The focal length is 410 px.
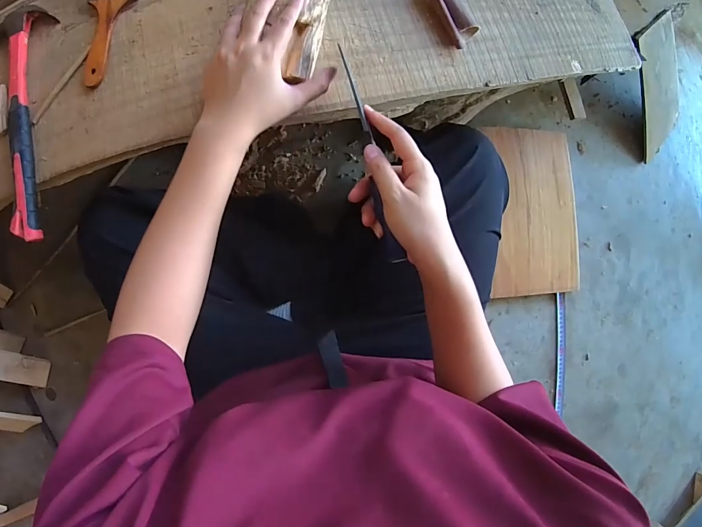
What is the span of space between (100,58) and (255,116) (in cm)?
22.5

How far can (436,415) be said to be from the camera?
0.31m

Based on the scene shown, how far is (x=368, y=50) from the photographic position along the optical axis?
413 mm

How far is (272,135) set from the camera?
707mm

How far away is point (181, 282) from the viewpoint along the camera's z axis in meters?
0.33

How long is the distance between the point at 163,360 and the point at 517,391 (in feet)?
1.14

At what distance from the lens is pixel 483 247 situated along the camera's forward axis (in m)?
0.50

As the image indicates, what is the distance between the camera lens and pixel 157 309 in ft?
1.05

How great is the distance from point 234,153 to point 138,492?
0.29 m

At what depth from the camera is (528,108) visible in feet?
2.56

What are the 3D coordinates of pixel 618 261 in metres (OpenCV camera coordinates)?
(0.639, -0.003, 0.803)

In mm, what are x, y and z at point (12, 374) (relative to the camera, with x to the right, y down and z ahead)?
(-645, 224, 557)

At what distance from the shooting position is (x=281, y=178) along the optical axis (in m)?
0.71

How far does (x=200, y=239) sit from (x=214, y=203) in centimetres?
3.5

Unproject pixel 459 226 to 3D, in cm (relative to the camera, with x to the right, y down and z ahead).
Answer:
(13.4, -4.5, 48.2)

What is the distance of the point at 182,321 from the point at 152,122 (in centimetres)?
22.1

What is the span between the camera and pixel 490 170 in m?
0.50
